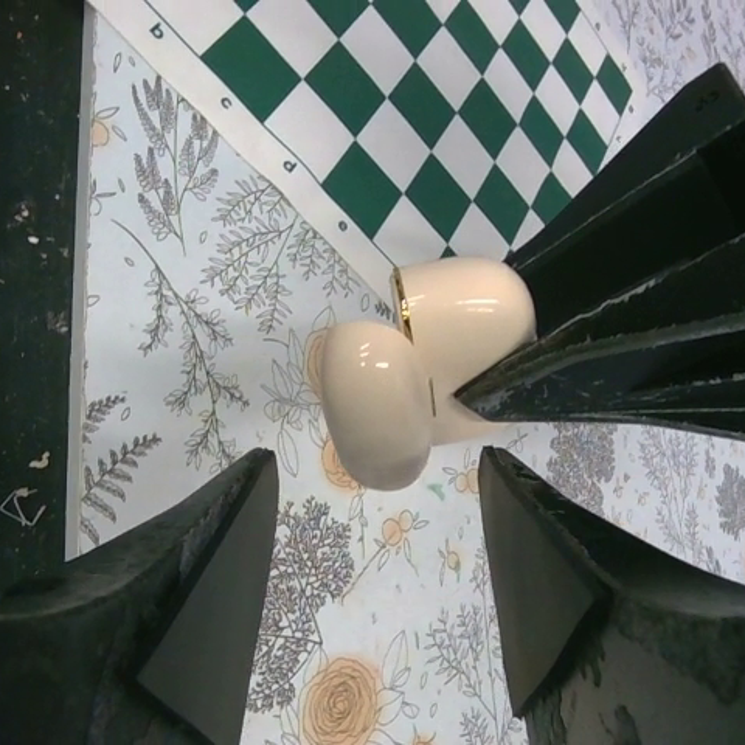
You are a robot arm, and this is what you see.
**Question:** How far are the tips of the gripper jaws from the earbud at (395,371) (cm)? Just the number.
**Answer:** 2.2

**Question:** What's the sideways correction so the jaws line up with the floral cloth at (221,286) (cm)?
**Answer:** left: 6.5

**Question:** how much to nudge the hand left or right for the chessboard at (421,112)
(Unit: cm)
**Answer:** right: 2.3

**Question:** I want to know how far the chessboard is from the camera. (Unit: cm) Just the number.
**Answer:** 36.6

**Question:** Along the line the hand is pointing, how far ahead of the fingertips does the floral cloth at (221,286) lie (cm)? Just the number.
**Answer:** 12.6

